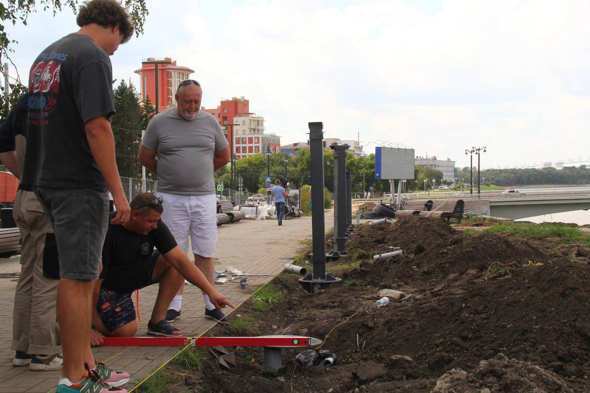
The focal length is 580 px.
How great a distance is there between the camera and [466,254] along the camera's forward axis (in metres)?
7.84

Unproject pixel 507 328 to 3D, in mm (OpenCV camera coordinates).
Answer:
(1473, 915, 4047)

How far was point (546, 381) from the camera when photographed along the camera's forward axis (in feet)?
10.3

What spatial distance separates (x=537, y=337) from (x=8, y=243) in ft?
33.7

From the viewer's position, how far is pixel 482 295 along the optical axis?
4648mm

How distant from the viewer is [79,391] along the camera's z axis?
293cm

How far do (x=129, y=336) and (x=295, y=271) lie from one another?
3929 mm

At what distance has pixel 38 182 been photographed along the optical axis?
3031mm

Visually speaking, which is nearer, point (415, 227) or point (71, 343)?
point (71, 343)

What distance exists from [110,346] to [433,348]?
2.36m

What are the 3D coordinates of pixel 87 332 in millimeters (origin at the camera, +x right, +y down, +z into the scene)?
(-1099, 718, 3092)

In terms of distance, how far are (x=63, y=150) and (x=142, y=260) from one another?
160 centimetres

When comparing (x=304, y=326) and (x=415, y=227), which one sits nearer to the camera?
(x=304, y=326)

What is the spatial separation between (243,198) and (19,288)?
57.1 meters

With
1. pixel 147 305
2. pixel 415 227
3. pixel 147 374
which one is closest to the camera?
pixel 147 374

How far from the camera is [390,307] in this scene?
554 cm

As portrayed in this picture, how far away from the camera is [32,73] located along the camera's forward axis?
126 inches

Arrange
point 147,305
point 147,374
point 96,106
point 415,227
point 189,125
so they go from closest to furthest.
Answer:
point 96,106, point 147,374, point 189,125, point 147,305, point 415,227

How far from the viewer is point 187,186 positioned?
503cm

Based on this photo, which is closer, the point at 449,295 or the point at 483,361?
the point at 483,361

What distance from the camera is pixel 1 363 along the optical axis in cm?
388

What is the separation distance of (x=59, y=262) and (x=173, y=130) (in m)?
2.02

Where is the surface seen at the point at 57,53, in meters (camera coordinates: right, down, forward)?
(-1.26, -0.76, 3.09)
